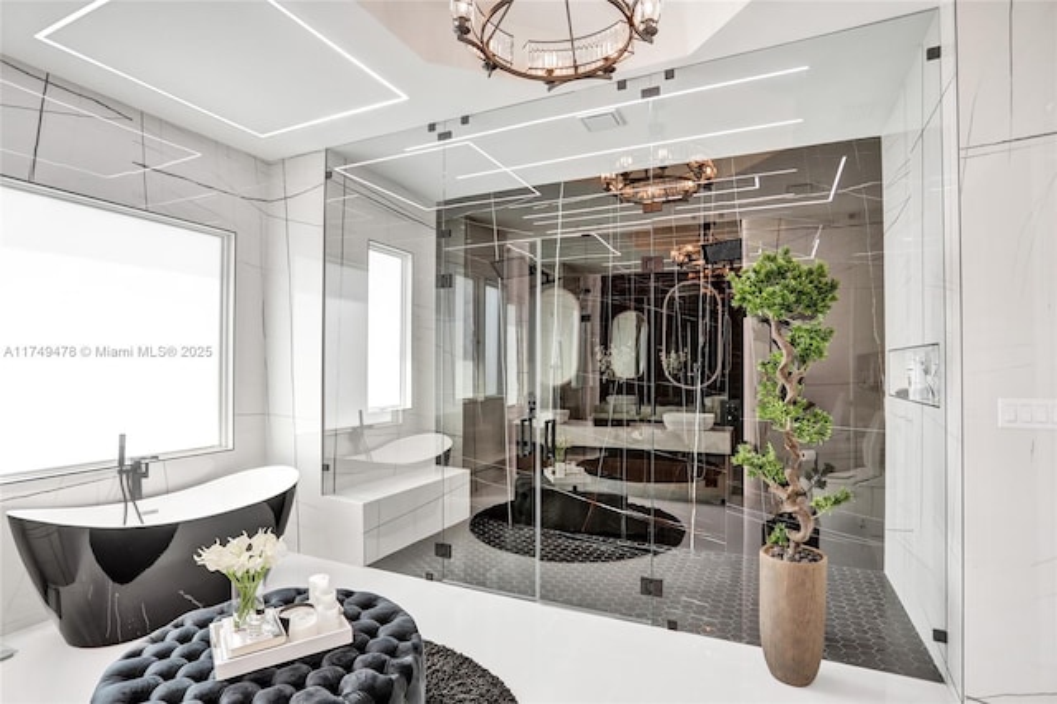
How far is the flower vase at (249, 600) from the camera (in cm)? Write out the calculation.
Edges: (249, 574), (246, 634)
Actual size ≈ 22.4 cm
Apparent size = √((249 - 246)² + (634 - 574)²) = 60 px
Focal length ≈ 550 px
Depth = focal length × actual size / apparent size = 550 × 22.4 / 60 = 205.3 cm
